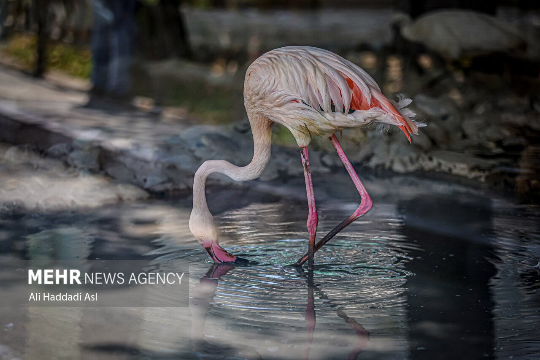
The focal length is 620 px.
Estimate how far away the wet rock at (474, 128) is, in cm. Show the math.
Edges: (464, 131), (484, 119)
Actual size ≈ 35.6 cm
Size in the image = sqrt((484 - 464)^2 + (131 - 119)^2) = 23 px
Distance = focal length * actual size / size in the image = 620 * 35.6 / 23 = 959.7 cm
